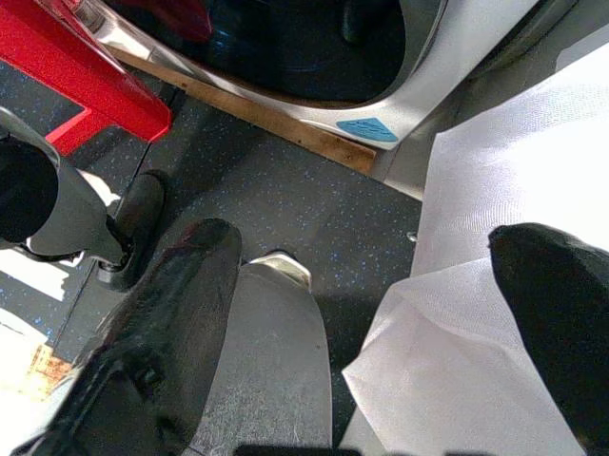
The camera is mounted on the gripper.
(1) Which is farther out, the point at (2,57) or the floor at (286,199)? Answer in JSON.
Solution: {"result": "floor at (286,199)"}
